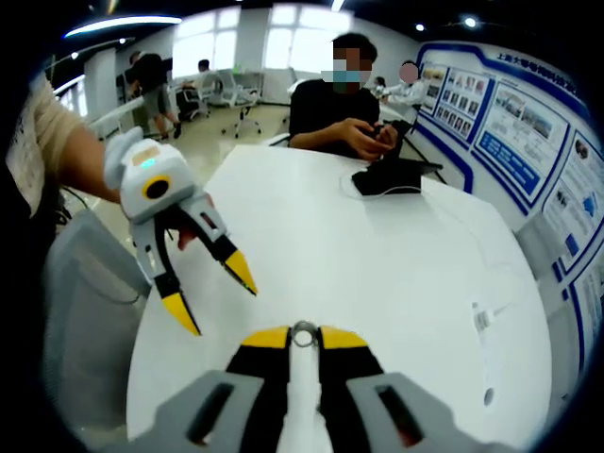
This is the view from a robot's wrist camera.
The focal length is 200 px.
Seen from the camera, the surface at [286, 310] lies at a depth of 25.1 cm.
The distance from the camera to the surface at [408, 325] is 25.3 cm.
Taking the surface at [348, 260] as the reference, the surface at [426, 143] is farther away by 240.9 cm.
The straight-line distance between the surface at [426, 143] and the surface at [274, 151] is 336.6 cm.
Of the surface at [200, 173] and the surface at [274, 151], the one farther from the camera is the surface at [200, 173].
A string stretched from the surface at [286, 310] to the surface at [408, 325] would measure 18.6 cm.
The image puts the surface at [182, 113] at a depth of 259.6 cm.
